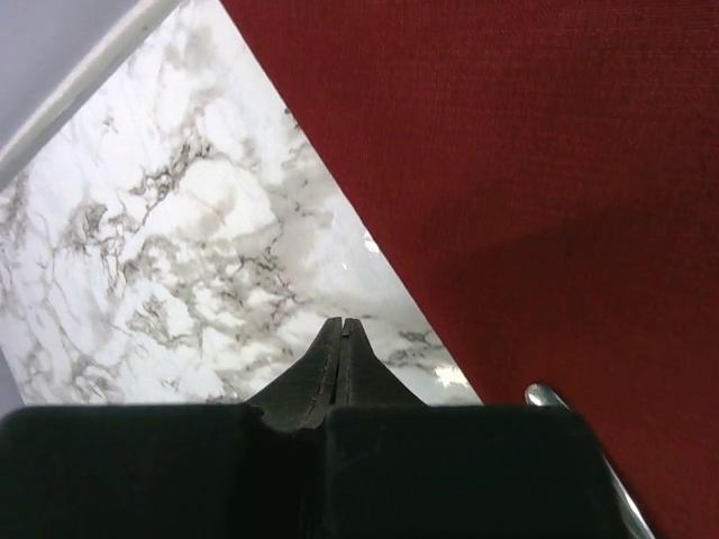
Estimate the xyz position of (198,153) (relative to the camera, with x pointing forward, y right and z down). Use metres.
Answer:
(0.258, -0.097, -0.070)

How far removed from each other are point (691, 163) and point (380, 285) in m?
0.125

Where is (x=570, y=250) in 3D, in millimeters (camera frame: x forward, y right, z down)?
(153, 73, -7)

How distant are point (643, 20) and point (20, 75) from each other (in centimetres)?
37.1

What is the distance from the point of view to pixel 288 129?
21.5 cm

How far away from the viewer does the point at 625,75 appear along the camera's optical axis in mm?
131

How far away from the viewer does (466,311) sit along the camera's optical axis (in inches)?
7.19

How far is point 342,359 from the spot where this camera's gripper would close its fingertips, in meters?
0.043

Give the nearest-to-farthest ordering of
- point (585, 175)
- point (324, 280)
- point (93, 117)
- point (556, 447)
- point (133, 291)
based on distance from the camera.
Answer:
point (556, 447) < point (585, 175) < point (324, 280) < point (93, 117) < point (133, 291)

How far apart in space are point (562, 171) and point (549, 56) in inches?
1.45

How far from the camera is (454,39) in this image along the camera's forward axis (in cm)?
15.7

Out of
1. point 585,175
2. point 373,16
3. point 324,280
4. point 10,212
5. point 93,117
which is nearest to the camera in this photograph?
point 585,175

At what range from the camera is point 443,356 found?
7.81 inches

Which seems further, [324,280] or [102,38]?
[102,38]

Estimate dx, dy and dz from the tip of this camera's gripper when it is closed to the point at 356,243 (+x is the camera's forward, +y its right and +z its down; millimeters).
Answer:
(60, 3, -33)

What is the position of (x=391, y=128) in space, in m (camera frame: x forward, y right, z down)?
(0.178, 0.012, -0.058)

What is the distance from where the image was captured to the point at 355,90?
0.182m

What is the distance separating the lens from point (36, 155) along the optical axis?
386 millimetres

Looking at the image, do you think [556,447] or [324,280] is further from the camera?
[324,280]

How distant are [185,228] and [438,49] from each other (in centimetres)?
19.6

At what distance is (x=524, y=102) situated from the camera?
0.489 feet

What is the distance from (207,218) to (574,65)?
211 mm

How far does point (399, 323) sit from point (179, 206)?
0.168 m

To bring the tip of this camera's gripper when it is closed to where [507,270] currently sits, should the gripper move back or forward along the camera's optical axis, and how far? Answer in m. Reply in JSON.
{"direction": "forward", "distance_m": 0.019}

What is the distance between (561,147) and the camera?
14.6 centimetres

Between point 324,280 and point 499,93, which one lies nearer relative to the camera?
point 499,93

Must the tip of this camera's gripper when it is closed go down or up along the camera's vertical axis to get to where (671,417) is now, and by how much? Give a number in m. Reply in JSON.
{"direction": "down", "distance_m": 0.030}
